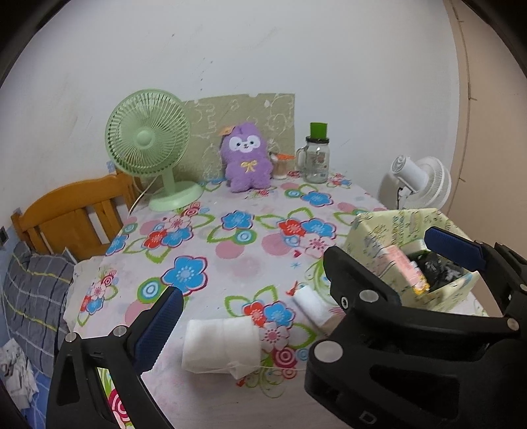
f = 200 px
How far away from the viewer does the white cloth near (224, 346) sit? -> That's 7.7 in.
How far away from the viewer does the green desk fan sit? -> That's 13.6 in.
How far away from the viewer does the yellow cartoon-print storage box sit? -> That's 10.9 in.
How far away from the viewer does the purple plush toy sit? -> That's 21.6 in.
